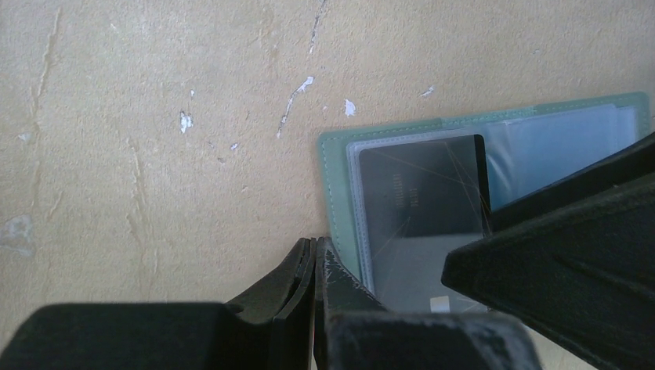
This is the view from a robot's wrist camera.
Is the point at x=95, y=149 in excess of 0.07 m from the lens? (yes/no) Yes.
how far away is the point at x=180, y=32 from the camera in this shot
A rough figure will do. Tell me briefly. About 0.14 m from the camera.
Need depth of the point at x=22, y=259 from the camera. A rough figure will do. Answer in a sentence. I'd say 0.14 m.
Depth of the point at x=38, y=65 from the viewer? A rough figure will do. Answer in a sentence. The camera is 0.14 m from the point at x=38, y=65.
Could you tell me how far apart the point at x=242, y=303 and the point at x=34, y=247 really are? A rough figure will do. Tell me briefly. About 0.13 m apart.
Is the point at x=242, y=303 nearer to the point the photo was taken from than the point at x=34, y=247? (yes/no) Yes.
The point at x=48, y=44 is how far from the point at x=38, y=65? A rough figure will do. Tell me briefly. Around 0.01 m, point to point.
